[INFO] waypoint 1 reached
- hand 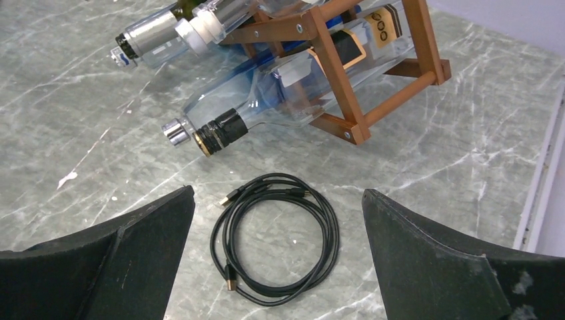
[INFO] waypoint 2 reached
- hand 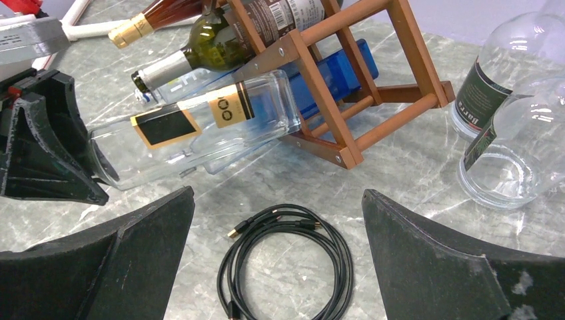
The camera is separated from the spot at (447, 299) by 6.9 centimeters.
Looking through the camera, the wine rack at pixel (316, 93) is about 24.4 centimeters away.
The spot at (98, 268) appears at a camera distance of 7.6 centimeters.
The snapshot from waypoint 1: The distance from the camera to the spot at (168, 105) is 46.8 centimeters.
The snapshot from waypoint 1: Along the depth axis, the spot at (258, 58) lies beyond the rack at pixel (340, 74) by 14.9 centimeters.
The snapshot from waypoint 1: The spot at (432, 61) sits 28.5 centimeters from the camera.
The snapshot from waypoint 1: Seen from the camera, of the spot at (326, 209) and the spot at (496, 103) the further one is the spot at (496, 103).
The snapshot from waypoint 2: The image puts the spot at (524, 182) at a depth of 32.0 centimeters.
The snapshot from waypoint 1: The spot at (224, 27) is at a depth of 25.5 centimeters.
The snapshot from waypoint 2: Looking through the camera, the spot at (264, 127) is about 27.8 centimeters away.
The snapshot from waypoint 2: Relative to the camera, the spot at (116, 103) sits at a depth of 56.1 centimeters.
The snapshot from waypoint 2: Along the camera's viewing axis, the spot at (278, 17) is 35.5 centimeters out.
